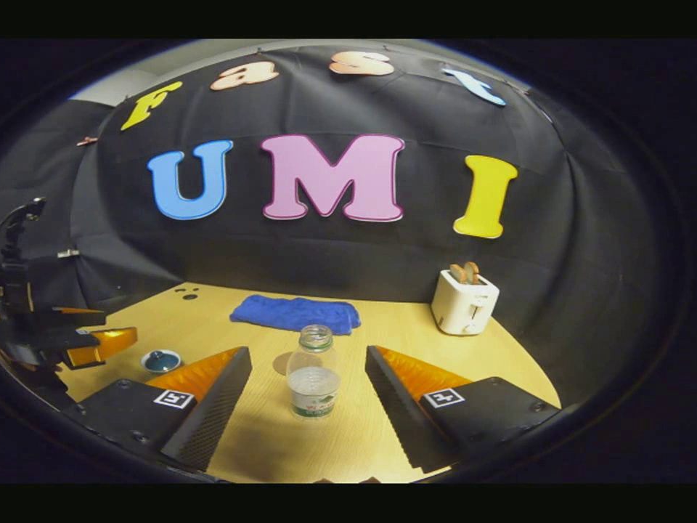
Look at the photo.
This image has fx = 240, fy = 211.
A straight line from the teacup at x=161, y=359 to the green-and-white label at x=314, y=373 would be 367 millimeters long.
The estimated distance from the coaster at x=280, y=362 to point x=198, y=290 is 522 millimeters.
The direct distance between point x=377, y=151 and point x=298, y=170 works out to 226 millimeters.
The difference in camera distance, point x=490, y=181 minus the coaster at x=280, y=362, is 157 millimeters.
Out of the green-and-white label at x=314, y=373 and the teacup at x=161, y=359, closest to the camera is the green-and-white label.
Between point x=490, y=181 and point x=223, y=208, the distance is 819 millimeters.
The distance from point x=388, y=311 to point x=328, y=450 is 513 millimeters.
The range from the camera to point x=377, y=151 is 587 millimeters.
